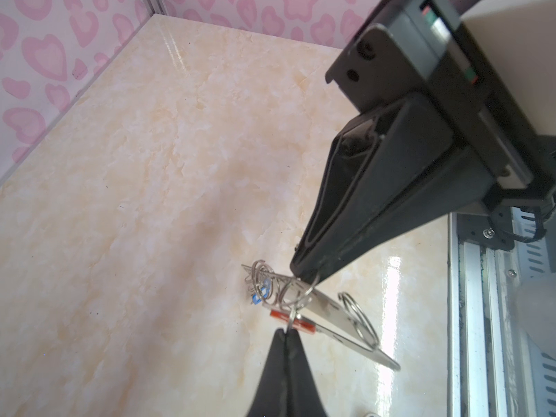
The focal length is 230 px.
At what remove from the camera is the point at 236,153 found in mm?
409

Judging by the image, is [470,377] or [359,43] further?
[470,377]

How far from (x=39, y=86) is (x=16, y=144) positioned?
0.352ft

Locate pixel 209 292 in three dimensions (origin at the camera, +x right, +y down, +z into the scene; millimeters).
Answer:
(-92, 105, 317)

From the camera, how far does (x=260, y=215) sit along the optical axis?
36.0 cm

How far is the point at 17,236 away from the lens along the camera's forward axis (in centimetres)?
36.0

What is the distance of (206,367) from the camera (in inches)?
11.11

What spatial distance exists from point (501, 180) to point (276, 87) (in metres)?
0.444

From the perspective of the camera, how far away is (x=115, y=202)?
14.90 inches

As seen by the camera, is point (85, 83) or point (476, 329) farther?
point (85, 83)

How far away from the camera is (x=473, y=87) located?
80 mm

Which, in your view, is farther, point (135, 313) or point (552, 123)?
point (135, 313)

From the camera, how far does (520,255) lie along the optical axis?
0.320m

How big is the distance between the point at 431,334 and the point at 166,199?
1.351 feet

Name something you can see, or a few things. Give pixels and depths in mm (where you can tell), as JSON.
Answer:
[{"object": "blue tag", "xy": [256, 298]}, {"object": "red tag", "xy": [306, 327], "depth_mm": 95}]

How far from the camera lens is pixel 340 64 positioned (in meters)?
0.107

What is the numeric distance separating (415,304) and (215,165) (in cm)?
35.6

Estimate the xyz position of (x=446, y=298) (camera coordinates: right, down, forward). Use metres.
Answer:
(0.224, 0.112, 0.303)
